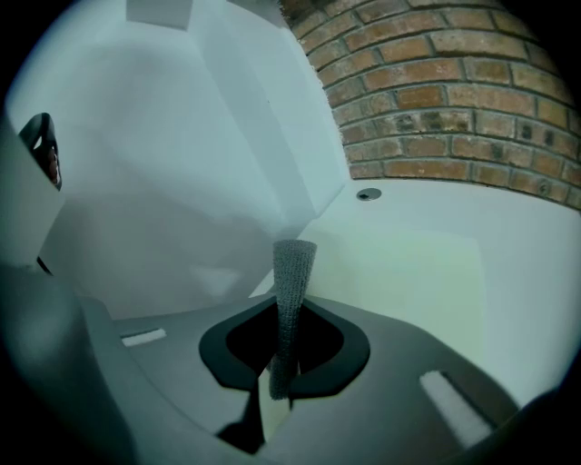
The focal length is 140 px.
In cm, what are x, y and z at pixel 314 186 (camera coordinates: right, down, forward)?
(6.3, -11.3, 34.9)

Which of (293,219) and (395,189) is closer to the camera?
(395,189)

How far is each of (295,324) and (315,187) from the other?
1.068 feet

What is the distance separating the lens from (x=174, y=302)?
0.996 ft

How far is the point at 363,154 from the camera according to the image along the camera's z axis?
349 mm

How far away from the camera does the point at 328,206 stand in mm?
372

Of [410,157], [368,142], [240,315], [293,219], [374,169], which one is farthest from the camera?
[293,219]

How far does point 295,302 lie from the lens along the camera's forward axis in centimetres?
8.4

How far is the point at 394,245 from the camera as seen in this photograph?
195 millimetres

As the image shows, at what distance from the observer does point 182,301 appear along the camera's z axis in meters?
0.318

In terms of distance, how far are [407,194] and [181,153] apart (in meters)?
0.555

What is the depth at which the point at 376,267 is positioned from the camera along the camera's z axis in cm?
18.3

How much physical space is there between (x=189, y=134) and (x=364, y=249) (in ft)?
1.525

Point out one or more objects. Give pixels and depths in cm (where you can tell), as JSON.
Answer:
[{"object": "white table", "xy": [508, 237]}, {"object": "pale flat square board", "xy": [413, 273]}, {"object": "grey knitted cloth", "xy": [294, 273], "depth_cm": 8.5}]

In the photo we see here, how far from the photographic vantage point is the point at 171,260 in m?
0.289

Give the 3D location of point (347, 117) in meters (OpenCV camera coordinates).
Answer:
(0.157, -0.310, 0.302)

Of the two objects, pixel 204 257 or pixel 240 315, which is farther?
pixel 204 257

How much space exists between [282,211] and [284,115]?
11.47 inches
